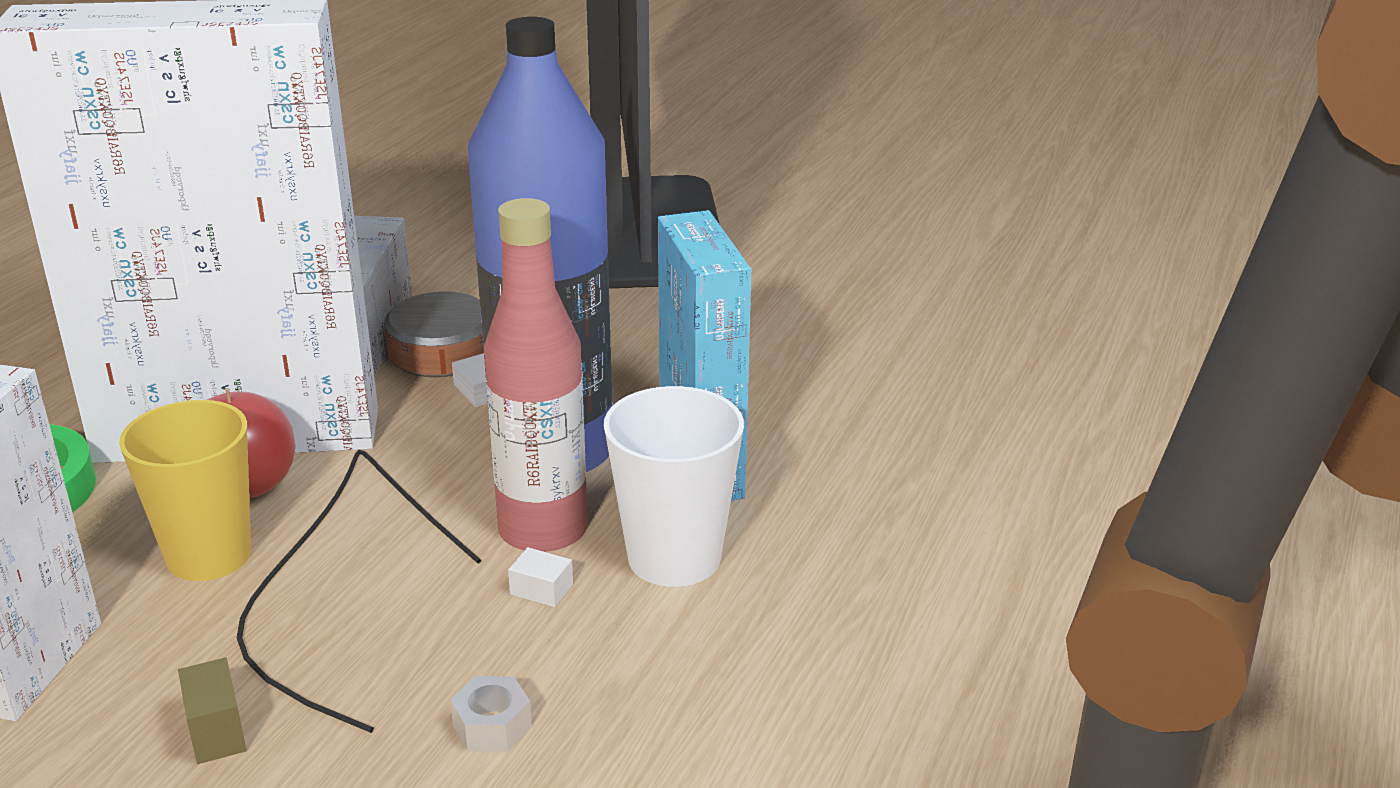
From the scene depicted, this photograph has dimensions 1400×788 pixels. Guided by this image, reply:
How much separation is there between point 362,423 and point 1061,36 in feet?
3.83

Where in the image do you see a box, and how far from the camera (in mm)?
(193,209), 976 mm

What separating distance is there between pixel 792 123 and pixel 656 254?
36.8 centimetres

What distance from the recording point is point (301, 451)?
1.08 metres

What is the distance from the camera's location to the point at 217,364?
1.04m

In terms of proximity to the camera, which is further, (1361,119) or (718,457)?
(718,457)

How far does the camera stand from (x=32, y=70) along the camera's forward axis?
0.92 metres

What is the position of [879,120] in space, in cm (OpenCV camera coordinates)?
(19.5, -29.8, 163.9)

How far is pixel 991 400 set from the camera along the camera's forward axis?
1147 millimetres

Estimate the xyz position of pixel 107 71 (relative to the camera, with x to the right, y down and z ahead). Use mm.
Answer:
(-363, -198, 923)

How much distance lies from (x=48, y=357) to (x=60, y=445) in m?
0.17

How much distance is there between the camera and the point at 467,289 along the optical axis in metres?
1.30

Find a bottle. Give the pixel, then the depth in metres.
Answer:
(534, 392), 0.920 metres

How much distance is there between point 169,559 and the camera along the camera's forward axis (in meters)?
0.95

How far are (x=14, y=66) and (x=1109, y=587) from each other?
0.71 meters

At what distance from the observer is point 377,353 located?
117.6cm

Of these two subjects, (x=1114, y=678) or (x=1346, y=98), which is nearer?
(x=1346, y=98)

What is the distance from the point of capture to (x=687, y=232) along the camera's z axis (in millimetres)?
985

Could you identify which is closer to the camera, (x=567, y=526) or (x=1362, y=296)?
(x=1362, y=296)
